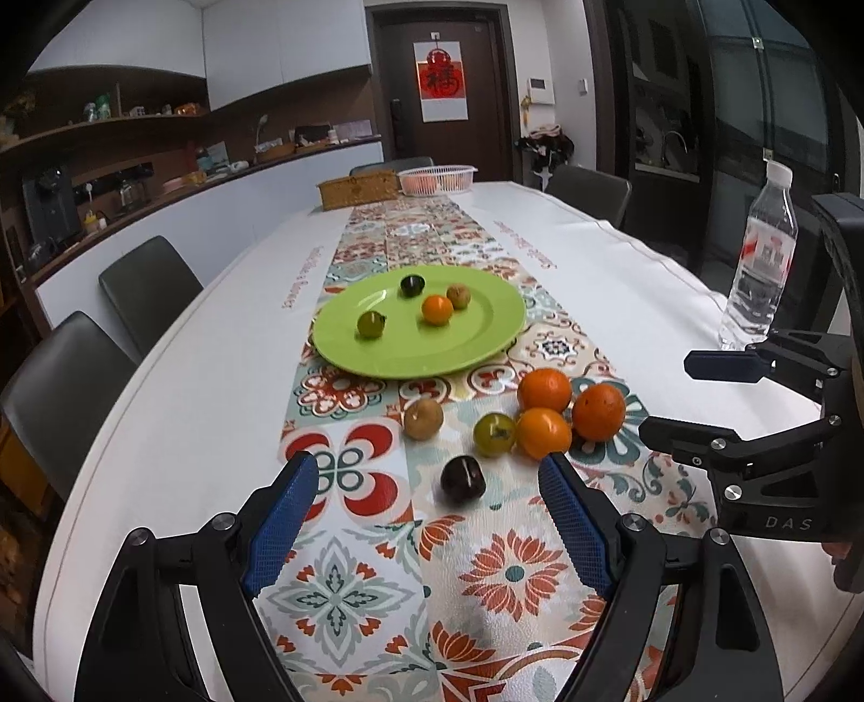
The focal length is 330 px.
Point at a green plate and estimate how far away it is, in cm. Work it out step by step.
Pixel: (412, 347)
Edge pixels: (312, 332), (524, 311)
Span in pixels = √((524 − 312)² + (332 − 311)²) = 213 px
Actual span ≈ 21.4 cm
Distance = focal length × actual span / span in pixels = 330 × 21.4 / 213 = 33.2 cm
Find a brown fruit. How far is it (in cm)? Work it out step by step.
Pixel: (424, 415)
Edge pixels: (410, 437), (434, 400)
Span in pixels = √((434 − 410)² + (437 − 400)²) = 44 px
Actual span ≈ 3.0 cm
Distance = focal length × actual span / span in pixels = 330 × 3.0 / 44 = 22.5 cm
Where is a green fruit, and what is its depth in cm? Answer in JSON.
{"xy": [370, 325], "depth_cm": 31.8}
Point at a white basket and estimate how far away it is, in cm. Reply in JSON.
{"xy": [427, 181], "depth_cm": 94.5}
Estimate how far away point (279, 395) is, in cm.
28.6
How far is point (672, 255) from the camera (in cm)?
171.7
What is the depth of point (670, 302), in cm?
35.2
